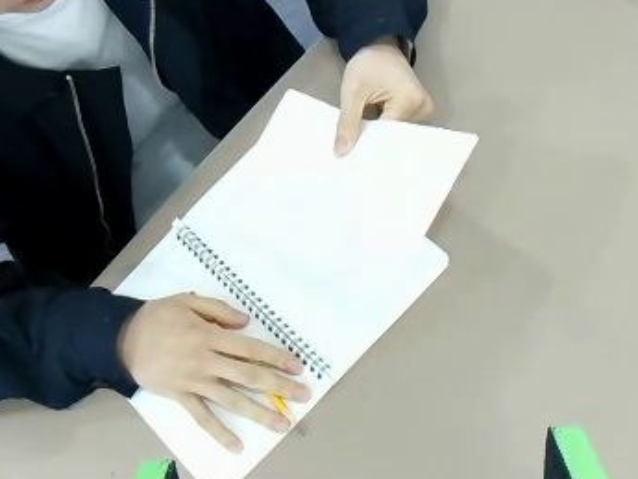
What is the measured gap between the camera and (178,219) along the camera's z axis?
0.609 meters

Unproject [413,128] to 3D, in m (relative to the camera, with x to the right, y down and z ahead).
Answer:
(0.077, -0.090, 0.537)

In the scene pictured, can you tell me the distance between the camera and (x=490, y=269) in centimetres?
54.1

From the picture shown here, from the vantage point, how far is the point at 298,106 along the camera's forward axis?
0.596 meters

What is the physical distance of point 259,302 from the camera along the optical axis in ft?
1.858

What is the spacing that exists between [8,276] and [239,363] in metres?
0.250

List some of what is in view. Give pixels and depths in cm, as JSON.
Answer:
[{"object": "paper", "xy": [368, 176], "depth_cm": 55.7}, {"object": "notebook", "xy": [331, 280], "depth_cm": 56.2}]

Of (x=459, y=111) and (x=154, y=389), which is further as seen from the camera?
(x=459, y=111)

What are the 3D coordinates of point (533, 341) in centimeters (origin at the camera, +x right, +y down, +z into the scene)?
(17.3, 8.1, 51.6)

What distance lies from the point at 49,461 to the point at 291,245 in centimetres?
30.0

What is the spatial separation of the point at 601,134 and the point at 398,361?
0.892 feet

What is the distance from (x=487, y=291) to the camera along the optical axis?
536mm

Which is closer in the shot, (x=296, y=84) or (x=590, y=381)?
(x=590, y=381)

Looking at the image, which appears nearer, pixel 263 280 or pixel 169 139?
pixel 263 280

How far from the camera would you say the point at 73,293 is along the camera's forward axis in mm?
546

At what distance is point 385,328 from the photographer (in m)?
0.542

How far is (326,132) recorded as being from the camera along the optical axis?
58.6cm

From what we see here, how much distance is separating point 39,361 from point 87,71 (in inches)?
10.18
